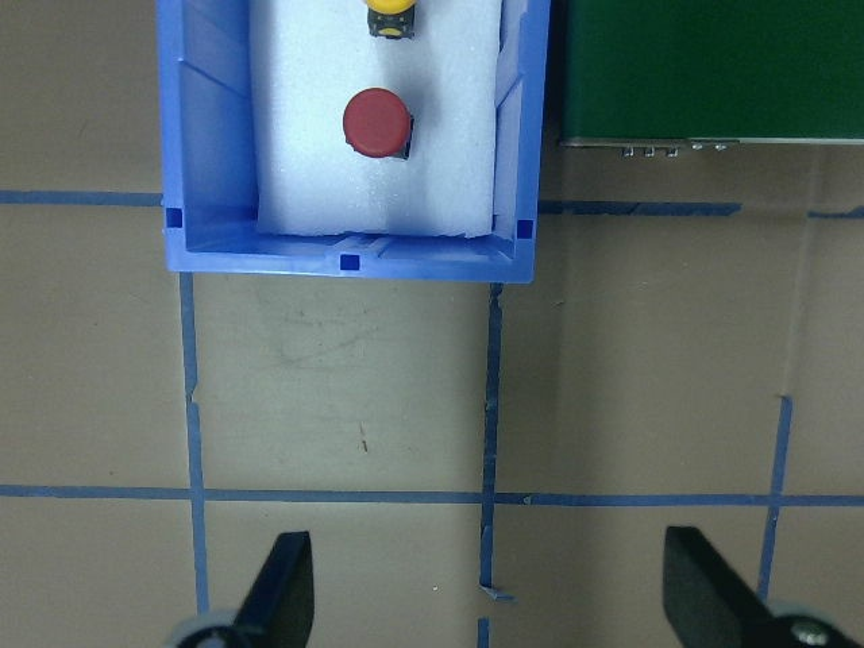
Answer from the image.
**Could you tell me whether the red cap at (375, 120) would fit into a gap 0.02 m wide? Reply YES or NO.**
NO

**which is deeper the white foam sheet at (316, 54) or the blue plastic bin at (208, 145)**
The white foam sheet

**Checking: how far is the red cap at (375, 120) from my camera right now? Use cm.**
35.7 cm

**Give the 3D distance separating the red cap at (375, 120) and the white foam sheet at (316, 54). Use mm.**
101 mm

